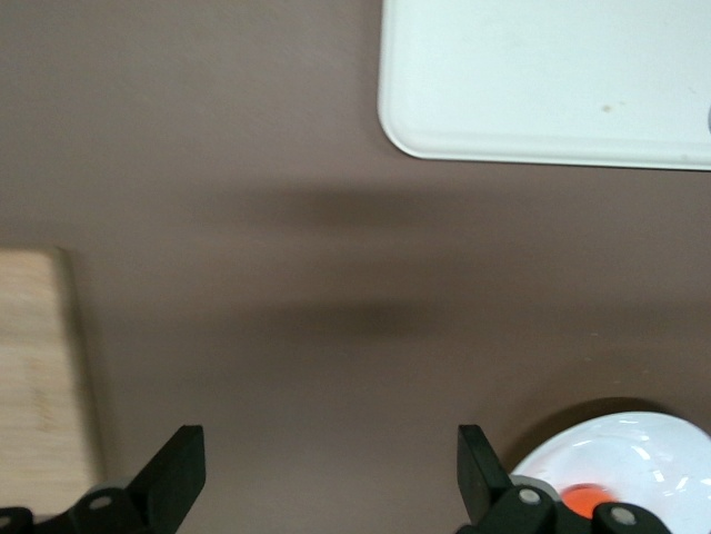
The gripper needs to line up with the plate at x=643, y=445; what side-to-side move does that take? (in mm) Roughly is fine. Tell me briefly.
277 millimetres right, roughly.

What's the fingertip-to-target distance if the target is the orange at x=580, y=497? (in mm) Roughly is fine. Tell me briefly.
Around 364 millimetres, I'd say.

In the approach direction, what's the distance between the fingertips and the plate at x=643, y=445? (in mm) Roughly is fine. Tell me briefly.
About 227 millimetres.

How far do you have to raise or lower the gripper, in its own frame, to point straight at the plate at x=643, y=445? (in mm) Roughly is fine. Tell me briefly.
Just 121 millimetres down.

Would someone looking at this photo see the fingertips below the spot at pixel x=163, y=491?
No.

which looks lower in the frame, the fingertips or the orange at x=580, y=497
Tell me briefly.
The orange at x=580, y=497 is lower in the frame.

